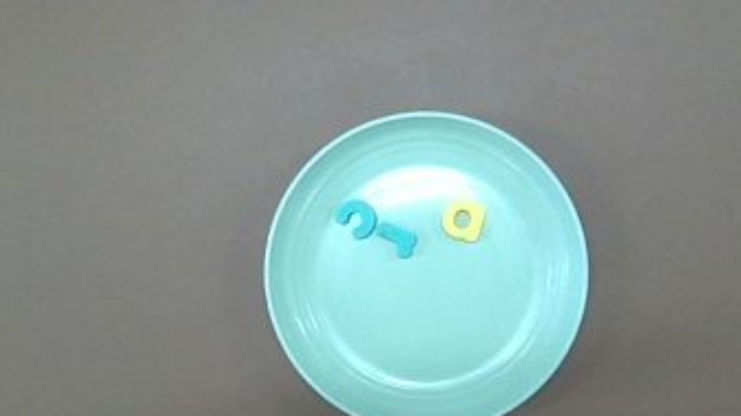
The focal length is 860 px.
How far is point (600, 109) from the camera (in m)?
0.537
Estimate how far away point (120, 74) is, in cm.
54.4
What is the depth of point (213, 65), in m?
0.542
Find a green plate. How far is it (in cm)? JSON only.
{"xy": [423, 306], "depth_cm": 53.9}
